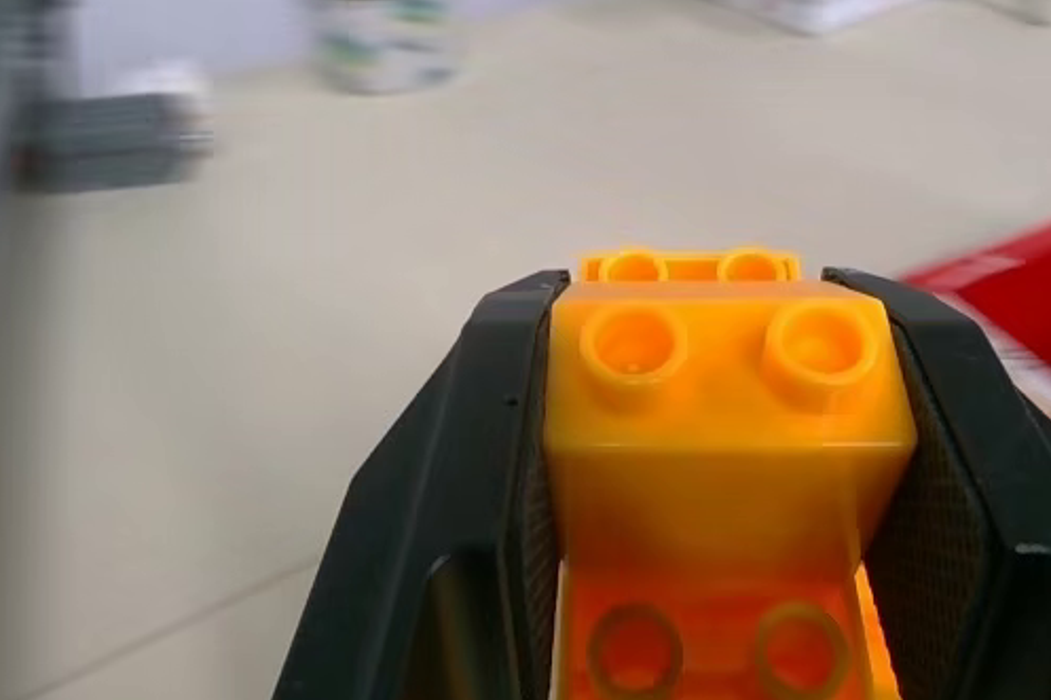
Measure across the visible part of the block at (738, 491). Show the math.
Real size: about 2.9 cm
Opposite edges: (555, 491), (891, 491)
Apparent size = 891 - 555 = 336 px
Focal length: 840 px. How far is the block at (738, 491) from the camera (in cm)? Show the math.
Distance from the camera = focal length * real size / apparent size = 840 * 2.9 / 336 = 7.2 cm
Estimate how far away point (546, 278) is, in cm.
9.6
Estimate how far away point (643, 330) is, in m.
0.076
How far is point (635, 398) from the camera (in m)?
0.071
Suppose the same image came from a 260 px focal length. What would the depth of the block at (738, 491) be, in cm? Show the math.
Distance from the camera = focal length * real size / apparent size = 260 * 2.9 / 336 = 2.2 cm
